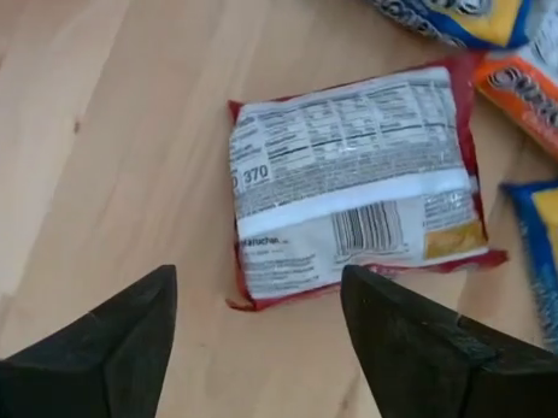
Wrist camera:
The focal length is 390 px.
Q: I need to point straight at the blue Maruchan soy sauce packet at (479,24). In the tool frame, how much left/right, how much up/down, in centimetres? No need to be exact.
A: Right: 11 centimetres, up: 8 centimetres.
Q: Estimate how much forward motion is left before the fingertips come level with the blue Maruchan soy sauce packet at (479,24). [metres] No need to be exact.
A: 0.12 metres.
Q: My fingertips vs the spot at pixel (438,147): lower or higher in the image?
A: Lower.
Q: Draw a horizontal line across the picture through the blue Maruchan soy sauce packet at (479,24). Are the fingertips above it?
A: No.
